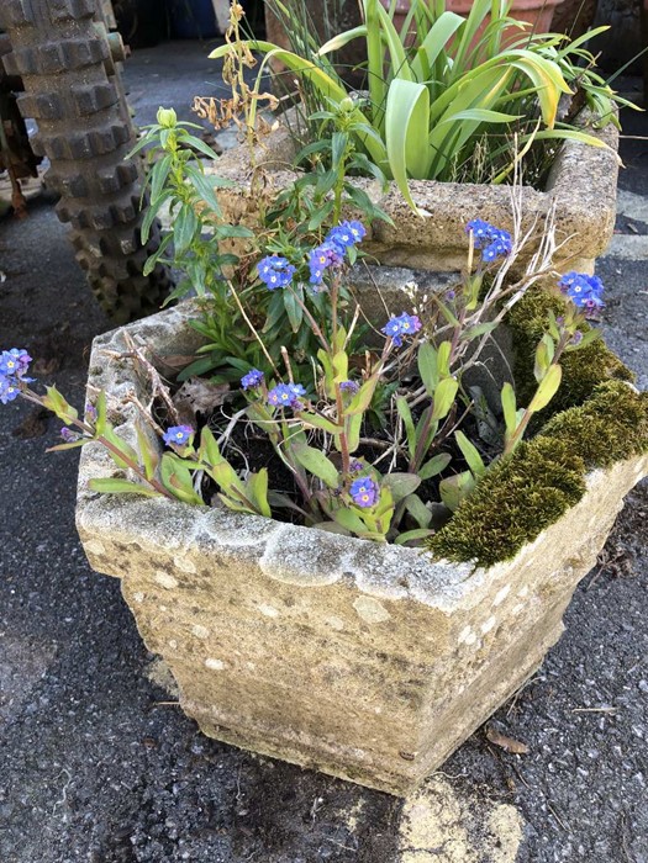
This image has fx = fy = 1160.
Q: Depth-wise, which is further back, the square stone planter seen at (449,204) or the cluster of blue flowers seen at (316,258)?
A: square stone planter
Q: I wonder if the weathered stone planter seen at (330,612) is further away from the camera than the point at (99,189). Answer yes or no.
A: No.
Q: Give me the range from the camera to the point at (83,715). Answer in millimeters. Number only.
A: 1031
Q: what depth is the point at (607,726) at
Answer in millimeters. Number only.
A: 999
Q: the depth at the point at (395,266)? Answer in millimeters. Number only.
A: 1066
